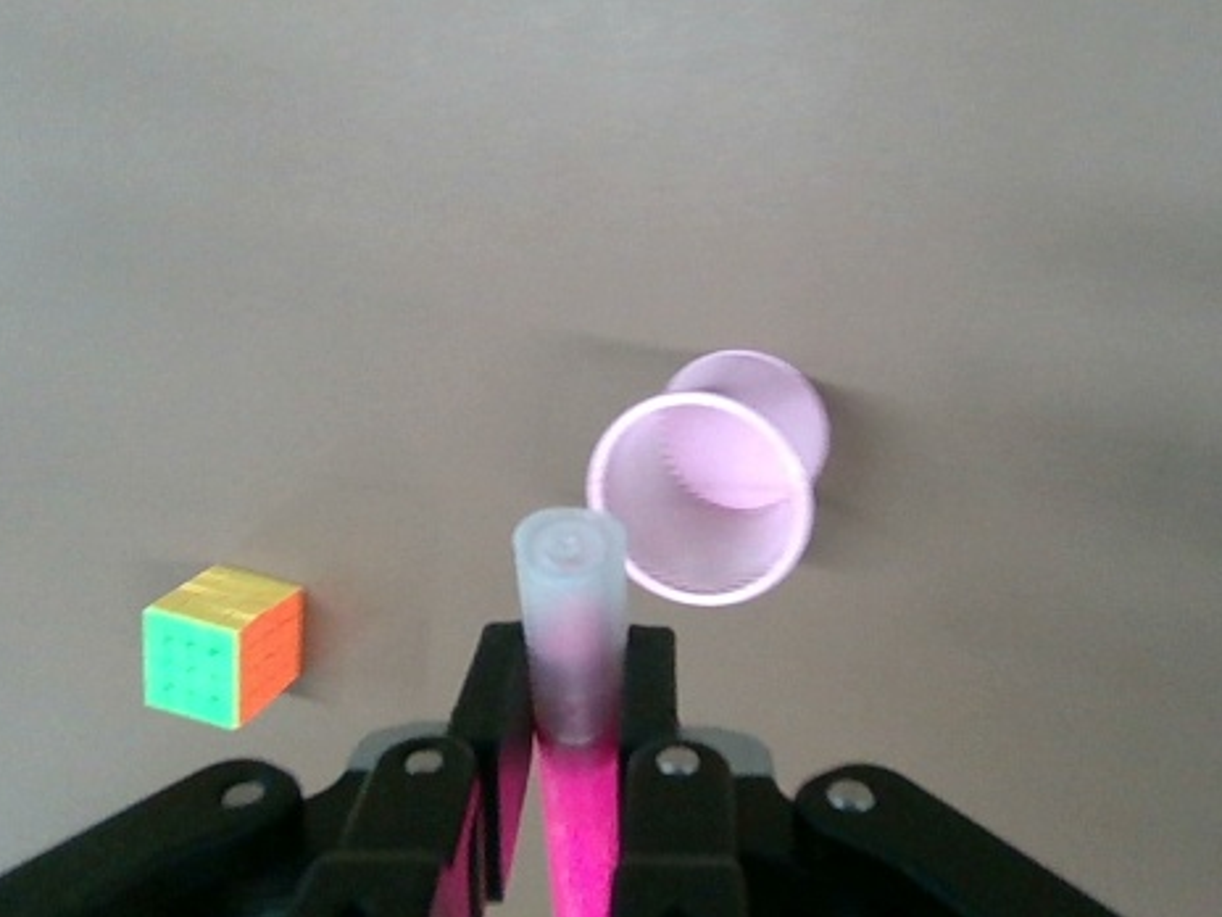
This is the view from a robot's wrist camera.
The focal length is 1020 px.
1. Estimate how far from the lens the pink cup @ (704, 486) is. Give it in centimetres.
The pink cup @ (704, 486) sits about 50.1 cm away.
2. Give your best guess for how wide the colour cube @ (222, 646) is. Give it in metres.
It measures about 0.085 m.
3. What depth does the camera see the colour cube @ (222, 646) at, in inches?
Close to 21.1 in.
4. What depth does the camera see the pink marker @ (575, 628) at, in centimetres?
The camera is 14.3 cm from the pink marker @ (575, 628).
